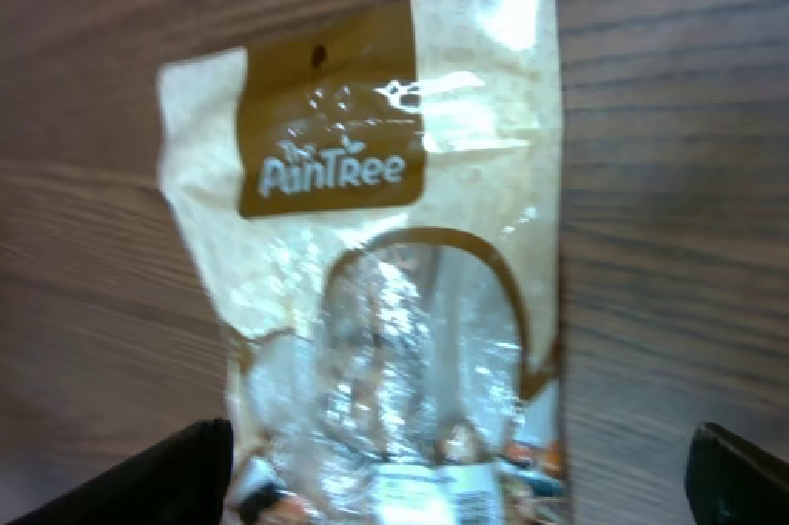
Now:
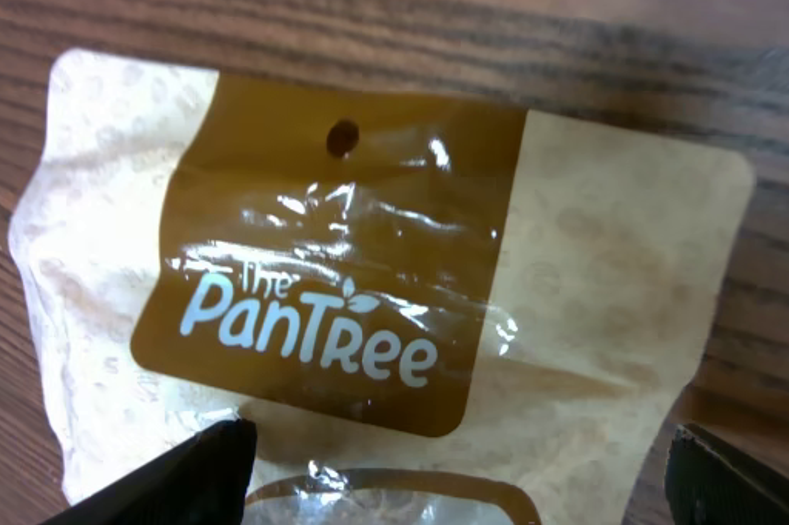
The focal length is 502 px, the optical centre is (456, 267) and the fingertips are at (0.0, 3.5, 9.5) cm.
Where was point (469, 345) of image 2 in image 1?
[418, 149]
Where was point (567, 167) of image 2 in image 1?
[443, 23]
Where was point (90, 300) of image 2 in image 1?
[210, 196]
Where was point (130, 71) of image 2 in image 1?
[199, 68]
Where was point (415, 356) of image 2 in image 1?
[391, 166]
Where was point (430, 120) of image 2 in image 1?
[360, 25]
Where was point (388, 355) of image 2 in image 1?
[376, 170]
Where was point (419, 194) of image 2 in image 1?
[366, 70]
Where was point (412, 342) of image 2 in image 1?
[388, 159]
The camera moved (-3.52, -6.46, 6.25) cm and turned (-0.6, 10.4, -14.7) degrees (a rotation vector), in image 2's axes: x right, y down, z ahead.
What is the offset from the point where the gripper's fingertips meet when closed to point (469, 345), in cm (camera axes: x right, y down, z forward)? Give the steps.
In image 1: (418, 149)
Lens distortion: small
Without the rotation = (418, 149) rotated by (0.6, -10.4, 14.7) degrees = (358, 123)
Parallax in y = 123 - 345 = -222 px
Pixels from centre = 123 - 267 = -144 px
Depth = (focal length × move down - pixels from centre × move ahead) / parallax = (502 × (-6.46) - (-144) × 6.25) / (-222) = (-3242.92 - (-900)) / (-222) = -2342.92 / (-222) = 10.6 cm
Right of the camera = (x - centre x) × depth / focal length = (469 - 456) × 10.6 / 502 = 0.3 cm
Down from the camera = (y - centre y) × depth / focal length = (345 - 267) × 10.6 / 502 = 1.6 cm
From the fingertips = (right, down, depth) - fingertips = (0.3, 1.6, 10.6) - (0.0, 3.5, 9.5) = (0.3, -1.9, 1.1) cm
Between the fingers? no
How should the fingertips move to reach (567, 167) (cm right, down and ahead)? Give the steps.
In image 1: (443, 23)
Lens distortion: small
Without the rotation = (443, 23) rotated by (0.6, -10.4, 14.7) degrees = (416, 7)
Parallax in y = 7 - 167 = -160 px
Pixels from centre = 7 - 267 = -260 px
Depth = (focal length × move down - pixels from centre × move ahead) / parallax = (502 × (-6.46) - (-260) × 6.25) / (-160) = (-3242.92 - (-1625)) / (-160) = -1617.92 / (-160) = 10.1 cm
Right of the camera = (x - centre x) × depth / focal length = (567 - 456) × 10.1 / 502 = 2.2 cm
Down from the camera = (y - centre y) × depth / focal length = (167 - 267) × 10.1 / 502 = -2.0 cm
From the fingertips = (right, down, depth) - fingertips = (2.2, -2.0, 10.1) - (0.0, 3.5, 9.5) = (2.2, -5.5, 0.6) cm
Between the fingers? no
